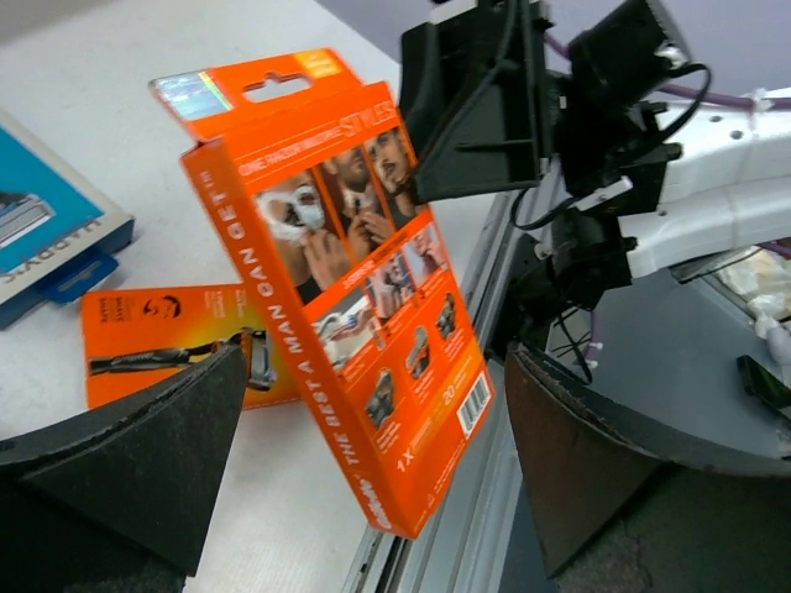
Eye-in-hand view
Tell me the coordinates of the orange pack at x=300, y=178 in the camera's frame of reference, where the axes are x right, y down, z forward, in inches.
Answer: (-1.3, -1.7, 6.6)
